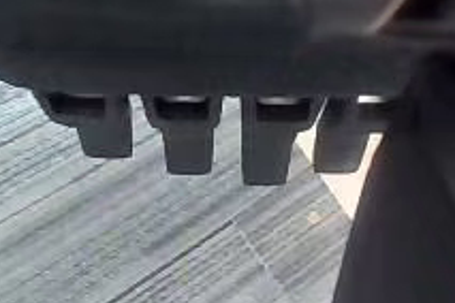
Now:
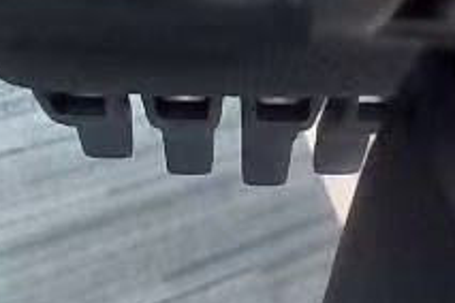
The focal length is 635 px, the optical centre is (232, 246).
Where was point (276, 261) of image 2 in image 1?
[253, 209]
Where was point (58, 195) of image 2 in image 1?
[22, 193]
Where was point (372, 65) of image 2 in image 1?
on the gripper
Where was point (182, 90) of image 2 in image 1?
on the gripper
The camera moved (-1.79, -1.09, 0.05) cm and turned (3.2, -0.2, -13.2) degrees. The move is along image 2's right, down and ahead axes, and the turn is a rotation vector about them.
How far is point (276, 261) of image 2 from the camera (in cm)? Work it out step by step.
In image 1: (253, 209)
Lens distortion: small
Corrected for the turn = (253, 209) rotated by (-3.2, 0.2, 13.2) degrees = (259, 250)
Disparity in x = 259 − 276 = -17 px
Pixels from centre = 259 − 232 = 27 px
Depth = (focal length × move right − pixels from centre × move ahead) / disparity = (635 × (-1.79) − 27 × 0.05) / (-17) = (-1136.65 − 1.35) / (-17) = -1138 / (-17) = 66.9 cm
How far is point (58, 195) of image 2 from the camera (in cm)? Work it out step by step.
In image 1: (22, 193)
Lens distortion: small
Corrected for the turn = (22, 193) rotated by (-3.2, 0.2, 13.2) degrees = (39, 182)
Disparity in x = 39 − 58 = -19 px
Pixels from centre = 39 − 232 = -193 px
Depth = (focal length × move right − pixels from centre × move ahead) / disparity = (635 × (-1.79) − (-193) × 0.05) / (-19) = (-1136.65 − (-9.65)) / (-19) = -1127 / (-19) = 59.3 cm
